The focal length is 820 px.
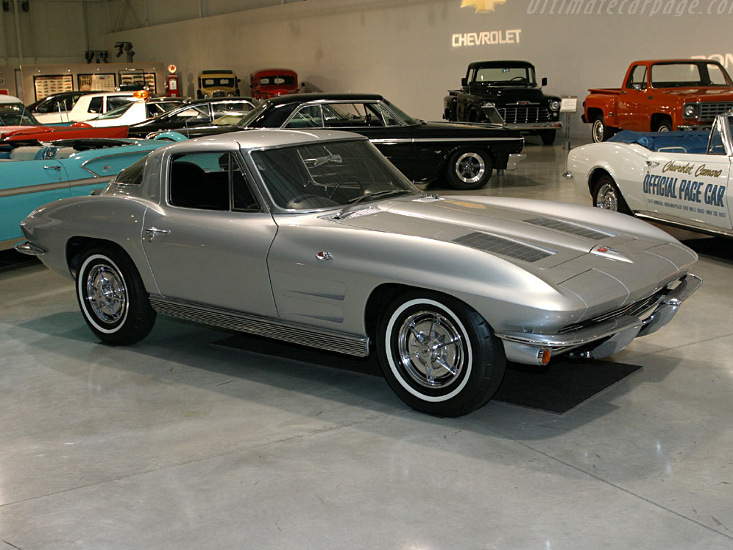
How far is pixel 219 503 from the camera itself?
3183mm

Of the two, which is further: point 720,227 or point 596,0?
point 596,0

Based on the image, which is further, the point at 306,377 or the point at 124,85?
the point at 124,85

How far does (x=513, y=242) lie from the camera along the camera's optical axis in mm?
4076

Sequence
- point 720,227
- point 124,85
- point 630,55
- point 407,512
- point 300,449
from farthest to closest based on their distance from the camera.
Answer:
point 124,85, point 630,55, point 720,227, point 300,449, point 407,512

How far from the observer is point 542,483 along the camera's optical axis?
10.7 feet

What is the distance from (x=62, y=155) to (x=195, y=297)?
4.32 m

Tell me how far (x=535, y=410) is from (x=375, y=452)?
0.89 m

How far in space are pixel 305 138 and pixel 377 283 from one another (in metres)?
1.37

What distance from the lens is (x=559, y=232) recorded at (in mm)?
4372

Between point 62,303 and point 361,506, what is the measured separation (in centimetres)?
411

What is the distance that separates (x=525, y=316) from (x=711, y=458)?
97cm

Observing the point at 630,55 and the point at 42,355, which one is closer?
the point at 42,355

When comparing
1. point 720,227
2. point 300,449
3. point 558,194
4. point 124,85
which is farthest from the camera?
point 124,85

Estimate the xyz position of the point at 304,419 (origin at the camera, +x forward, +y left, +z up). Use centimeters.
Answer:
(400, 30, -70)

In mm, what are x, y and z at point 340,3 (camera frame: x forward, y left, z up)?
(26046, 825, 8575)

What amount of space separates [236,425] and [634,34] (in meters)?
16.9

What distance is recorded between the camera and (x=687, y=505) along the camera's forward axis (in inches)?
121

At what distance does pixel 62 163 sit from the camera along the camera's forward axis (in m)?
8.11

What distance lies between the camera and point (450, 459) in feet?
11.5

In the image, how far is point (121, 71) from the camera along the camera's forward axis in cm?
2877

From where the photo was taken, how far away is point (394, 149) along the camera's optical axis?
11387 mm

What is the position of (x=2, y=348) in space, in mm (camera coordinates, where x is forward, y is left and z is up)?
(5312, 2343, -474)
